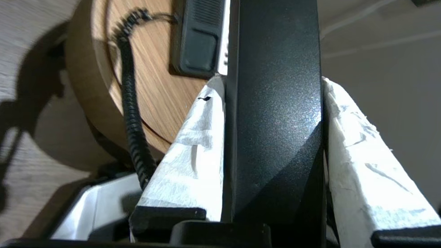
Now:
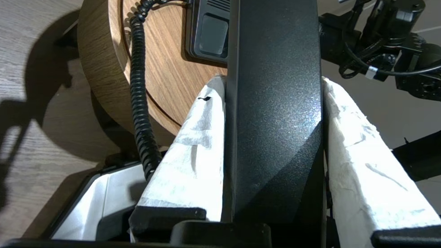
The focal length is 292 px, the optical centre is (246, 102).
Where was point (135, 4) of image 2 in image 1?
[120, 19]
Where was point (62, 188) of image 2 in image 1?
[54, 199]
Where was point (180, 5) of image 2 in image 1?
[167, 20]
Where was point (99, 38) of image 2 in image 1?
[85, 54]
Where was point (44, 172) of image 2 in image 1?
[36, 183]
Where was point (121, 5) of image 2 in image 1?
[105, 22]
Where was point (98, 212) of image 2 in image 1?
[88, 225]
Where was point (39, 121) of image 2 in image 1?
[31, 132]
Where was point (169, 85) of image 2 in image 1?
[156, 101]
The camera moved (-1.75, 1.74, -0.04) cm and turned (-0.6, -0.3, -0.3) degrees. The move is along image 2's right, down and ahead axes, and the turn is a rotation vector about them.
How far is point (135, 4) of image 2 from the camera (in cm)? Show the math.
Same point in image 1: (120, 19)
Lens distortion: small
Corrected for the turn = (120, 19) rotated by (0.6, 0.3, 0.3) degrees = (122, 15)
Disparity in x = 122 − 135 = -13 px
Pixels from centre = 122 − 246 = -124 px
Depth = (focal length × move right − pixels from centre × move ahead) ÷ disparity = (292 × (-1.75) − (-124) × (-0.04)) ÷ (-13) = (-511 − 4.96) ÷ (-13) = -515.96 ÷ (-13) = 39.7 cm
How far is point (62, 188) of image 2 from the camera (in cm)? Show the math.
Same point in image 1: (54, 199)
Lens distortion: small
Corrected for the turn = (54, 199) rotated by (0.6, 0.3, 0.3) degrees = (56, 194)
Disparity in x = 56 − 62 = -6 px, too small to triangulate
Estimated depth ≈ 83.5 cm
